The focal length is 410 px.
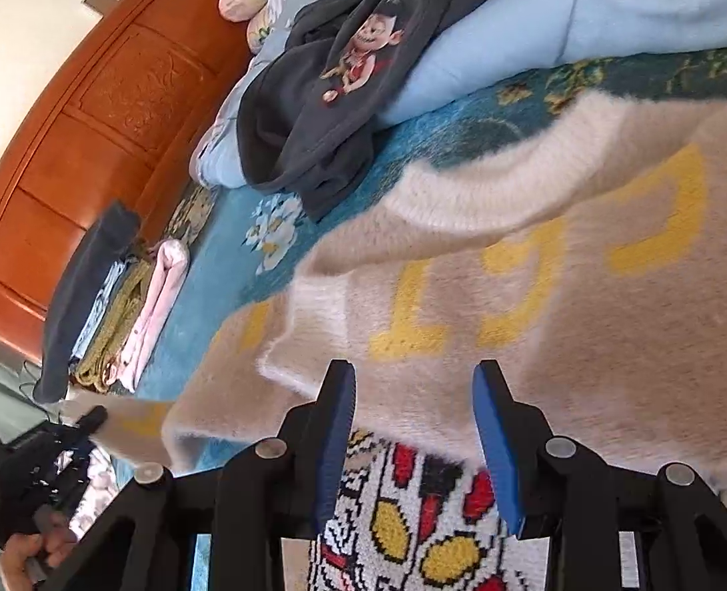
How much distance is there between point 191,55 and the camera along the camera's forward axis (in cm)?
109.0

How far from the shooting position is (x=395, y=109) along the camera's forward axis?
0.317 metres

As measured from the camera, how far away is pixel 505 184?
197 mm

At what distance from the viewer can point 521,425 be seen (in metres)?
0.085

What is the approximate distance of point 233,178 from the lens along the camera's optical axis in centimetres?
62.2

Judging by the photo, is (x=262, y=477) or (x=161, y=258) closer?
(x=262, y=477)

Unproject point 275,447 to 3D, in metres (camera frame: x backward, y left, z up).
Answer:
(-0.083, 0.020, -0.033)

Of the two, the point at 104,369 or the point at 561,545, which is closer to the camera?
the point at 561,545

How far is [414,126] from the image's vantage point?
0.334 metres

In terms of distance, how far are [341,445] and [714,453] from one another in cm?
10.3

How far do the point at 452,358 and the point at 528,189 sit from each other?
3.59 inches

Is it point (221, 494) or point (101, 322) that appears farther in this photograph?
point (101, 322)

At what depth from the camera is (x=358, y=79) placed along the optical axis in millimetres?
308

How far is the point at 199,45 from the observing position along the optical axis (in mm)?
1099

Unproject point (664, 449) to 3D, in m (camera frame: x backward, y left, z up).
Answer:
(-0.088, -0.084, -0.047)

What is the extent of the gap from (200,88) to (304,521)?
1382 millimetres

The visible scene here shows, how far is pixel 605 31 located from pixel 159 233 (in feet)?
4.010

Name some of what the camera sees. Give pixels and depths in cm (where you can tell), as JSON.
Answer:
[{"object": "teal blanket", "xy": [225, 289], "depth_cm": 51.5}, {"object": "crumpled dark grey sweatshirt", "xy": [385, 55], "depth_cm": 29.1}, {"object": "fuzzy beige sweater", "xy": [645, 275]}]
